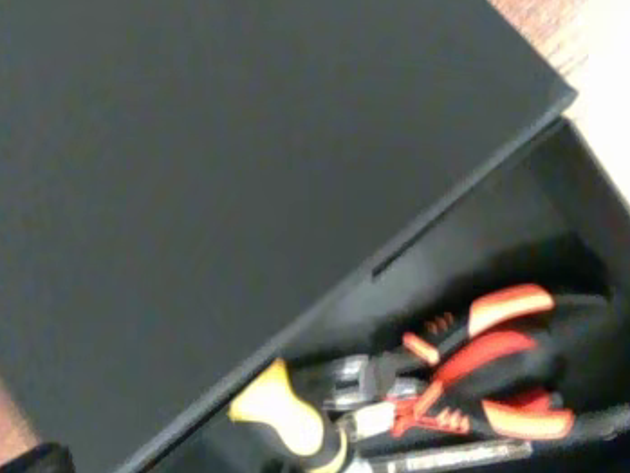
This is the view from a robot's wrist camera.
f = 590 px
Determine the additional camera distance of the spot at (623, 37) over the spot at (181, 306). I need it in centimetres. Roughly 5.2 cm farther from the camera.
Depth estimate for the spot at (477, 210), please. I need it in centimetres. The camera is 25.2 cm from the spot at (477, 210).
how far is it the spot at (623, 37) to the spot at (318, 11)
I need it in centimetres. ~13.9 cm
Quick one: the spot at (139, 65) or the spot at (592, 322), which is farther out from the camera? Probably the spot at (592, 322).
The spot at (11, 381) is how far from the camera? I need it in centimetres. I'd say 20.0 cm.
